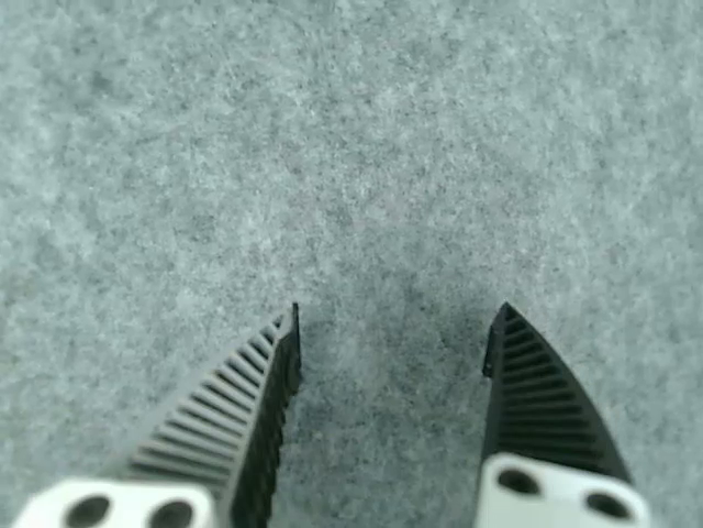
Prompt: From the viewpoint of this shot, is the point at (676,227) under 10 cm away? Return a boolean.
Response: False

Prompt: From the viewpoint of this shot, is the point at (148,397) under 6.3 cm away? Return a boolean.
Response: False

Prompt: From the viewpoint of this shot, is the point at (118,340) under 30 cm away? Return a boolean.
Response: True

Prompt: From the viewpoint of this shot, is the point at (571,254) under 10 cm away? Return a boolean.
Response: False

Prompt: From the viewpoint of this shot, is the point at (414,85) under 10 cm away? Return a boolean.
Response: False

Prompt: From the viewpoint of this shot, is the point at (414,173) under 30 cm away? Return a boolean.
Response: True

